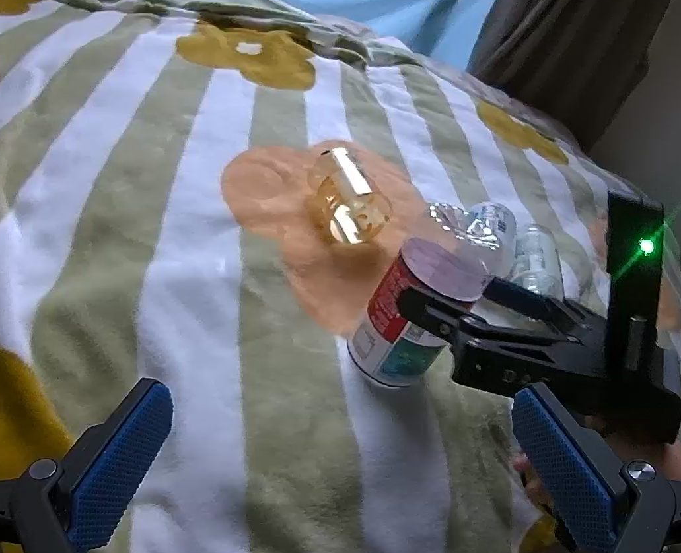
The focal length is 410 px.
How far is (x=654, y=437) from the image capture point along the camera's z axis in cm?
13.6

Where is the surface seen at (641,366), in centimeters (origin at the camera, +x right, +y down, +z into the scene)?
(13.6, 4.1, 14.5)

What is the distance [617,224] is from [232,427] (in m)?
0.227

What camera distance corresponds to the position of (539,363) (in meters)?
0.162

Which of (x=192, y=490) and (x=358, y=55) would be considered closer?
(x=192, y=490)

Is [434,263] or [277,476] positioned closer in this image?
[277,476]

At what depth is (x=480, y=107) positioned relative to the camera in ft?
2.413

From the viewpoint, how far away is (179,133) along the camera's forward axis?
39.7 cm

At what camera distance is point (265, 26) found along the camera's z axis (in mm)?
653

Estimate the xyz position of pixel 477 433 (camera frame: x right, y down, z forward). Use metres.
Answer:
(0.103, 0.119, 0.278)

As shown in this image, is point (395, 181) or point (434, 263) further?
point (395, 181)

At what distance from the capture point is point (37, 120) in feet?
1.060

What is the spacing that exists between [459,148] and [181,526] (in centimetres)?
61.9

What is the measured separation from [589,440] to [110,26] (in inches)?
29.46

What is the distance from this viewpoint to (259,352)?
0.261 meters

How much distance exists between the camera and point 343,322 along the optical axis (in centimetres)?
31.2

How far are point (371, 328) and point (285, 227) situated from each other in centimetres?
13.4
